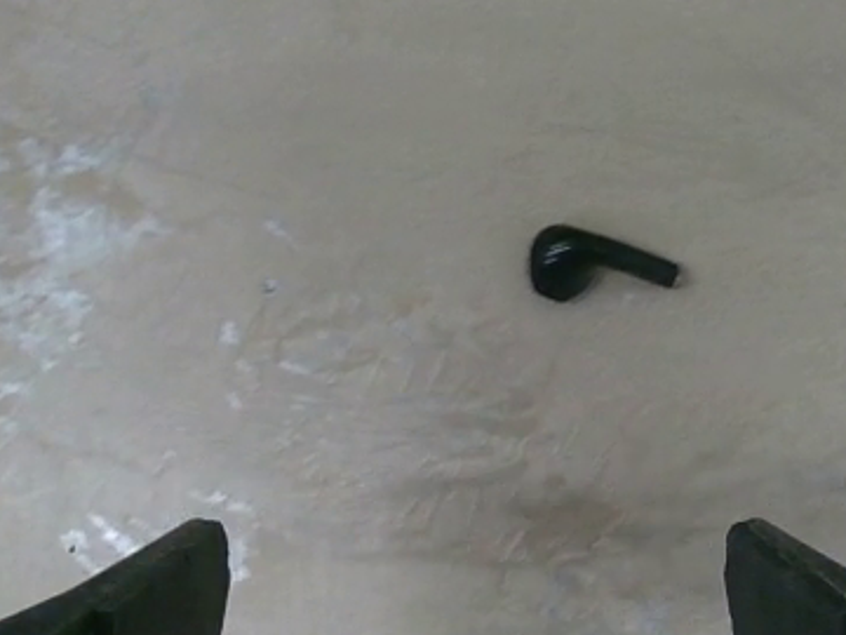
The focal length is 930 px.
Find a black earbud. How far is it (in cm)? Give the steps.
Location: (569, 255)
Opposite edges: (529, 264), (675, 264)
Span in pixels = 675 - 529 = 146 px
True span ~ 3.2 cm
Distance from the camera = focal length * true span / span in pixels = 930 * 3.2 / 146 = 20.4 cm
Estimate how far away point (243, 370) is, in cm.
21.3
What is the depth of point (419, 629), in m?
0.209
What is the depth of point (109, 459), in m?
0.216
